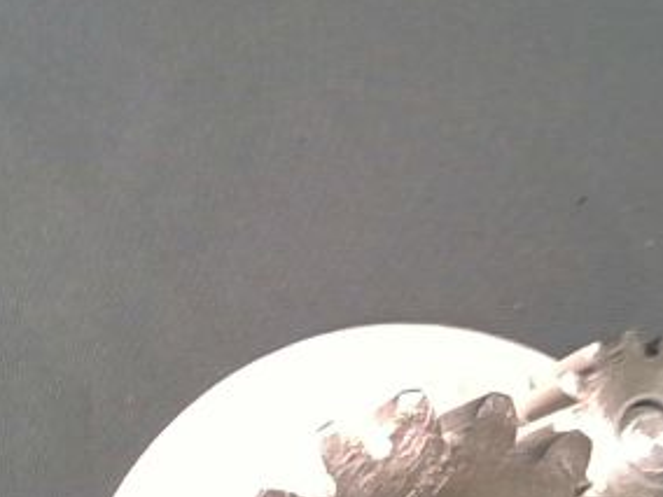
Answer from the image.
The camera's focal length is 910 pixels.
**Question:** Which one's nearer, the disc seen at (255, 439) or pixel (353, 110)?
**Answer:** the disc seen at (255, 439)

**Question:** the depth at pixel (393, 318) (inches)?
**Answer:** 7.8 in

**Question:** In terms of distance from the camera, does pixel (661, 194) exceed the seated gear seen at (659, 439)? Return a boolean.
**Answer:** true

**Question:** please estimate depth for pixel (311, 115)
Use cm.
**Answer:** 21.1 cm

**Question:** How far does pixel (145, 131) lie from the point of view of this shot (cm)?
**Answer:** 20.1 cm

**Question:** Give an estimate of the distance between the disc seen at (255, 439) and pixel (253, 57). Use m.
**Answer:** 0.088 m

